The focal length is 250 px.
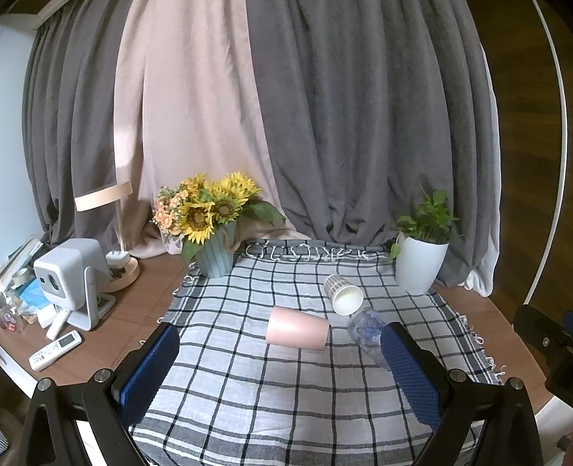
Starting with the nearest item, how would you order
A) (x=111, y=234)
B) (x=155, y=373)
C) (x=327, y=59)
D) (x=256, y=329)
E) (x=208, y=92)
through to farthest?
(x=155, y=373)
(x=256, y=329)
(x=327, y=59)
(x=208, y=92)
(x=111, y=234)

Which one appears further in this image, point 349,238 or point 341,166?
point 349,238

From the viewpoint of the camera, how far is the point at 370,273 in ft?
2.23

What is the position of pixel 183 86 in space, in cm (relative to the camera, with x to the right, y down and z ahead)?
(-28.5, -42.5, 56.2)

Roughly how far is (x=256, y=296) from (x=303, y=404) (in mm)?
307

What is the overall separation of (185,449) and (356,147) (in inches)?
30.01

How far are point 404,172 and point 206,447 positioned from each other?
771 millimetres

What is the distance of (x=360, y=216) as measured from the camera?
0.68 metres

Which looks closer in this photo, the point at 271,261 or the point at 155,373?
the point at 155,373

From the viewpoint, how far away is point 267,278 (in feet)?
2.14

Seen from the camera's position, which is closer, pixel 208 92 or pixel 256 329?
pixel 256 329

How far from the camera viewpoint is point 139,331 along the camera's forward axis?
17.13 inches

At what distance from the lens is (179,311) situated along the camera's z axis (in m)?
0.50

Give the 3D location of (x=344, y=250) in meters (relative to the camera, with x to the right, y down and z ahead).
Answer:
(0.182, 0.053, 0.745)

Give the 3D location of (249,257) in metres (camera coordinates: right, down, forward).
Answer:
(-0.114, 0.075, 0.754)

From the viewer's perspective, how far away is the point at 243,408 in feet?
0.97

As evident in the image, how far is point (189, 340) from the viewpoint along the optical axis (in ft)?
1.38

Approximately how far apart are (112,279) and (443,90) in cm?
106.1

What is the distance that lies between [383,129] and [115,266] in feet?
2.76

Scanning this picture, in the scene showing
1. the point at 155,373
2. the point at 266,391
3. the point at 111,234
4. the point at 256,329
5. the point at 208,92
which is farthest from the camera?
the point at 111,234

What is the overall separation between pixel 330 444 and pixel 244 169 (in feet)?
2.19

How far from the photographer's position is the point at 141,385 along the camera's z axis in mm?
62

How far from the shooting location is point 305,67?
0.54 meters
